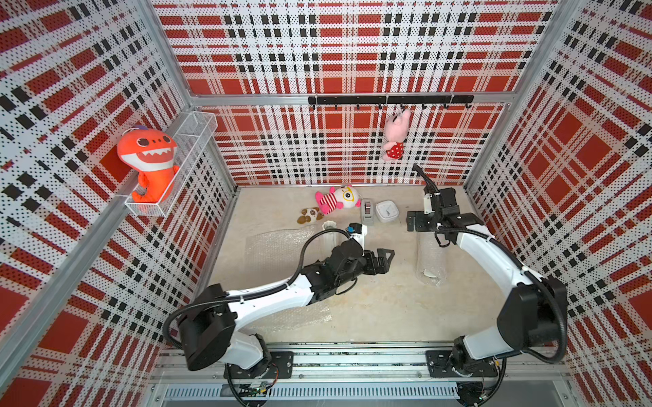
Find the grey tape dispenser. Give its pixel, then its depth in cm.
(368, 205), 109.0 cm
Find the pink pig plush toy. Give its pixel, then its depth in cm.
(397, 127), 92.6 cm
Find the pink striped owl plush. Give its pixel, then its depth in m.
(345, 196), 1.090 m
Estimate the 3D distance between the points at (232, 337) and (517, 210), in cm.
102.0
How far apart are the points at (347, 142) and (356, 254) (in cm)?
65.8
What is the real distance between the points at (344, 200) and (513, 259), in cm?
69.3
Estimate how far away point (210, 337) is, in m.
0.41
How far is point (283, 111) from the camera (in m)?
0.97
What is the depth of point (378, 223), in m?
1.11
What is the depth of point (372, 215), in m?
1.09
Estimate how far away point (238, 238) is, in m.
1.05
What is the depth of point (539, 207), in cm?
83.6
